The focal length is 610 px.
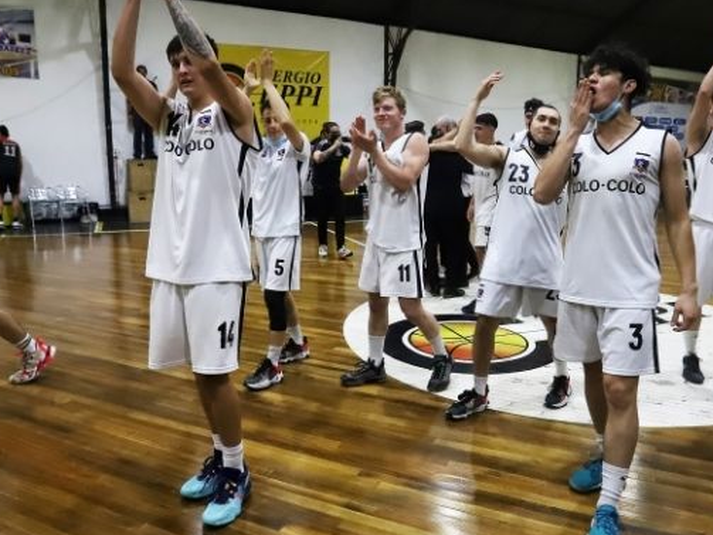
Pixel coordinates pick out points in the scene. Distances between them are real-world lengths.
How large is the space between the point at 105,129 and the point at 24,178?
5.99 feet

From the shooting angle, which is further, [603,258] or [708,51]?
[708,51]

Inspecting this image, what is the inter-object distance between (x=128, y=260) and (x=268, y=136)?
5142 mm

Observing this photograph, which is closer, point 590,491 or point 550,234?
point 590,491

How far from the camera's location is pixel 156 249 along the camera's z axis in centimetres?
250

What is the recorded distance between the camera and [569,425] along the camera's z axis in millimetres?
3474

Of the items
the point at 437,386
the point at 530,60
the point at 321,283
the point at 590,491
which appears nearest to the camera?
the point at 590,491

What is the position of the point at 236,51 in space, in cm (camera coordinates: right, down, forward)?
(-266, -482, 1382)

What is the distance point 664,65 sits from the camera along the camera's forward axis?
19.3 meters

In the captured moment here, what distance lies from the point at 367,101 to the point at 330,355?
12.0 metres

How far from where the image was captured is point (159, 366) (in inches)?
101

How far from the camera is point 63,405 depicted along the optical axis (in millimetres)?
3871

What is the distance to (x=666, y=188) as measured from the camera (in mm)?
2330

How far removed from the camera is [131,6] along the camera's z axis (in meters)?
2.29

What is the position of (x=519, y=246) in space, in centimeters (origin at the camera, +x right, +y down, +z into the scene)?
(89, -12, 328)

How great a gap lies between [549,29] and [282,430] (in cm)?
1618

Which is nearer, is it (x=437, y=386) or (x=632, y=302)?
(x=632, y=302)

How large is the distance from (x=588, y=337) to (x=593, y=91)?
38.3 inches

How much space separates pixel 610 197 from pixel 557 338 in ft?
2.02

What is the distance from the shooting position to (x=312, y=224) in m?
13.5

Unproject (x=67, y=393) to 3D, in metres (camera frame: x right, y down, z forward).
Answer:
(-1.84, 0.81, 4.04)

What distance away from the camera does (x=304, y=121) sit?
1477cm

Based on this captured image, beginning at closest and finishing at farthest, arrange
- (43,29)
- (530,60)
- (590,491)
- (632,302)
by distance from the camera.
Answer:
1. (632,302)
2. (590,491)
3. (43,29)
4. (530,60)
